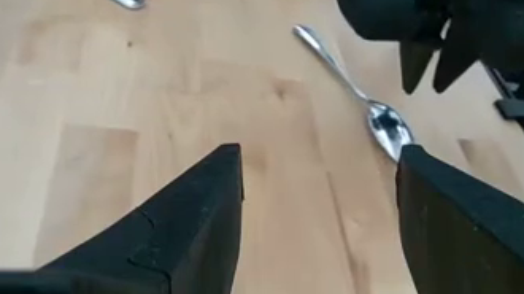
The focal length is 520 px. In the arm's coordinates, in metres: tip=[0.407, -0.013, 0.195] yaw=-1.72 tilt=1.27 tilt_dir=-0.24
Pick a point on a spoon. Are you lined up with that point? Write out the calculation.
Spoon: at (350, 88)
Where the gripper would land if lowered straight down: below the picture
Gap right in the picture: about 0.114 m
Gap up in the picture: about 0.293 m
Picture right, in the arm's axes = (cos(yaw), sin(yaw)) = (cos(-1.72), sin(-1.72)) = (-0.149, -0.989)
Picture up, in the arm's axes = (-sin(yaw), cos(yaw)) = (0.989, -0.149)
Move = gap right * picture right + gap up * picture up = 0.114 * (-0.149, -0.989) + 0.293 * (0.989, -0.149) = (0.273, -0.156) m
New position = tip + move = (0.407, -0.013) + (0.273, -0.156) = (0.680, -0.169) m
Length of the move = sqrt(0.273^2 + (-0.156)^2) = 0.314 m
Lined up (within 0.02 m)? 0.314 >= 0.02, so no
